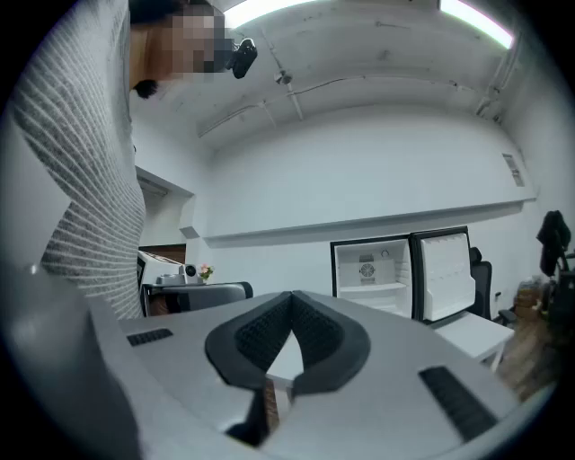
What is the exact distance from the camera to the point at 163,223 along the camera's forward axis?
8.758 ft

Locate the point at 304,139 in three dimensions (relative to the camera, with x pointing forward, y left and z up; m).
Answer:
(1.601, -0.183, 1.145)

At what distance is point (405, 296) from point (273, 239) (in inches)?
52.36

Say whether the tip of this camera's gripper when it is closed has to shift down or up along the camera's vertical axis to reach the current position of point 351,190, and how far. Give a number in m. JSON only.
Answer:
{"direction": "up", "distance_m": 0.412}

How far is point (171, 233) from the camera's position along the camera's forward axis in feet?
7.908

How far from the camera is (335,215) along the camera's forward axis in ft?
4.156

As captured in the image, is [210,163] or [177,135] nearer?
[177,135]

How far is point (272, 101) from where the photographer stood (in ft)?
4.542

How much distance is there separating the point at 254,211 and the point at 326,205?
0.844 m

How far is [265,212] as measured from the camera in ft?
5.096

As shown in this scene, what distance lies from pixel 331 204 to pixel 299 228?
40.4 centimetres

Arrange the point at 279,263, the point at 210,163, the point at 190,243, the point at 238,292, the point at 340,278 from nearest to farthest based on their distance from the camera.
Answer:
the point at 238,292 → the point at 340,278 → the point at 279,263 → the point at 190,243 → the point at 210,163

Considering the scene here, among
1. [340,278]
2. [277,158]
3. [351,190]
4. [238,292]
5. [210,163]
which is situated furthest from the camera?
[210,163]

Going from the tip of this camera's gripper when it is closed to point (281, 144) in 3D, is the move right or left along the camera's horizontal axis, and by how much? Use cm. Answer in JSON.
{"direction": "left", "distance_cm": 11.0}

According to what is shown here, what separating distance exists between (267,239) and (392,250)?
126.7 centimetres

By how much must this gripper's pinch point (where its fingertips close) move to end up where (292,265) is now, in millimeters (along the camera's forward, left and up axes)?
(1324, -32, -359)

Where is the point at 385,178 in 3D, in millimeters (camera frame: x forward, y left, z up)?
(1159, -958, 489)

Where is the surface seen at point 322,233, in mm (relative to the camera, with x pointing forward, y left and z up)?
(1391, -332, -62)

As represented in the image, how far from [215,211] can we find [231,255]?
2.338ft

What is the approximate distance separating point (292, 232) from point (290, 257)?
0.278m

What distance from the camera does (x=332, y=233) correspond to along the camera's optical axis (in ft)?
4.437

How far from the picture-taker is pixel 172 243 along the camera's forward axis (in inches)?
90.85

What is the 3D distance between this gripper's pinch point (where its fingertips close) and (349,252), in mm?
848

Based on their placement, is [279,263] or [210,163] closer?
[279,263]

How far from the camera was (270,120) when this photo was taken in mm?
1788

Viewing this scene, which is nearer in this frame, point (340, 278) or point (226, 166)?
point (340, 278)

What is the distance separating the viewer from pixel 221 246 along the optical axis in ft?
6.143
